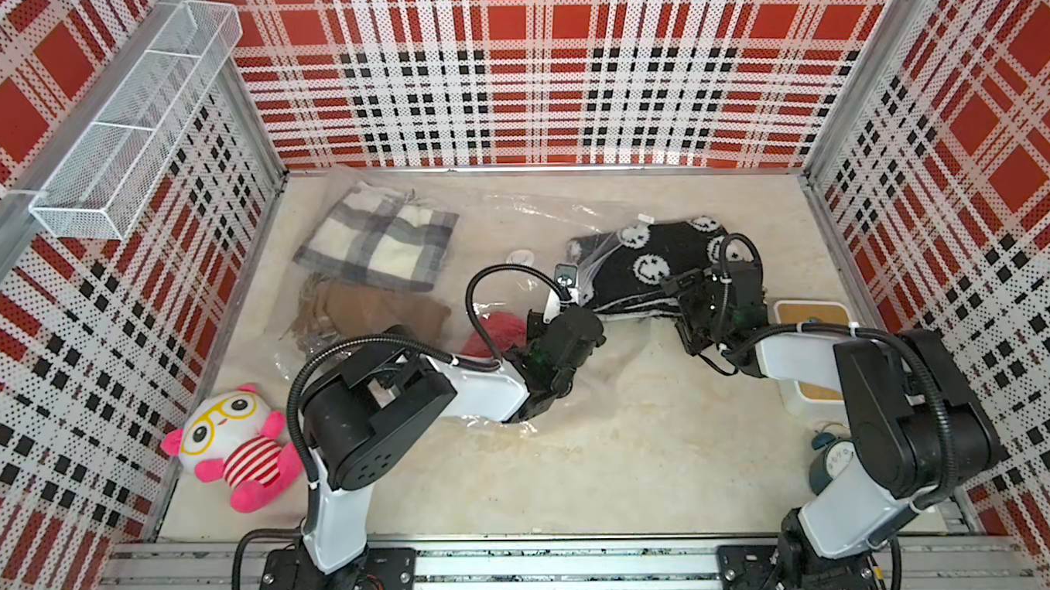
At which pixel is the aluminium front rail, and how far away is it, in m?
(928, 578), 0.765 m
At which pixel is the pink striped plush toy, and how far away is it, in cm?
(231, 438), 79.0 cm
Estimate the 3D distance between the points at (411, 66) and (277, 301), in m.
0.496
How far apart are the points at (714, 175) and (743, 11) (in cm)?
38.2
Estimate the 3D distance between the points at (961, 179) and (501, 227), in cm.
76.9
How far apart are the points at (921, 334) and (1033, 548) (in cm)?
50.2
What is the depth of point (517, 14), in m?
0.994
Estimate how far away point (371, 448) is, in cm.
48.2
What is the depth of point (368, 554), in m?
0.660
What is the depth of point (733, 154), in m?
1.257
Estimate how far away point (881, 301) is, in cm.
106.0
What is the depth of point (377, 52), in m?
1.056
